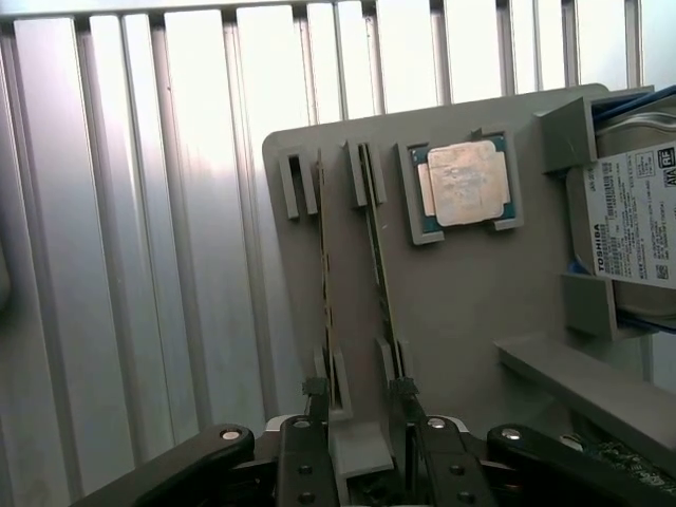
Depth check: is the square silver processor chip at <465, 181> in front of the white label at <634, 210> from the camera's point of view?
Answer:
Nope.
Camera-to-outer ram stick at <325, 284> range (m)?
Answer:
0.232 m.
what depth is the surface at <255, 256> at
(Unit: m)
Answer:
0.245 m.
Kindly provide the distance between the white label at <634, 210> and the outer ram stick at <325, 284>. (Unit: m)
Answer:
0.154 m.
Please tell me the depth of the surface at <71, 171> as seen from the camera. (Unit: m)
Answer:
0.234 m.
